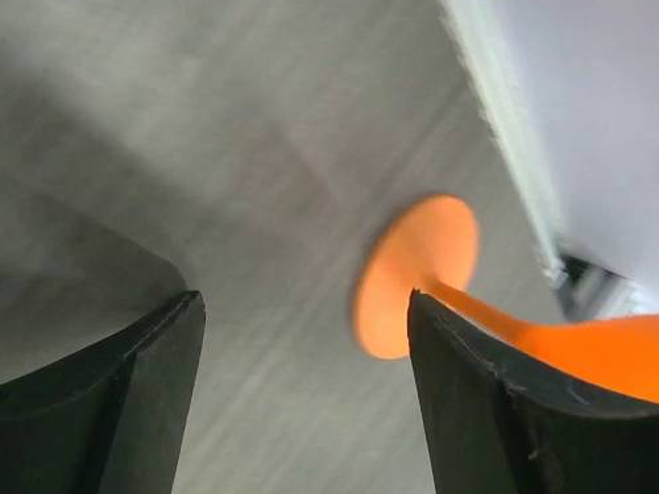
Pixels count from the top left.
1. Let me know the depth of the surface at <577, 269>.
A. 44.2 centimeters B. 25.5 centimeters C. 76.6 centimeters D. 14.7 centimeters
A.
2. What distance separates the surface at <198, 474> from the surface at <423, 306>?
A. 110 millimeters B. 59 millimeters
A.
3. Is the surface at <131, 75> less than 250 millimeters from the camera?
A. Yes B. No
A.
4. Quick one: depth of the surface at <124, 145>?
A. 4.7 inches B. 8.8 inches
A.
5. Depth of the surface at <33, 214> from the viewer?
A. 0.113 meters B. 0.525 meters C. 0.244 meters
A.
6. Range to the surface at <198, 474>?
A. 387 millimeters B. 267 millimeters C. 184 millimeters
C.
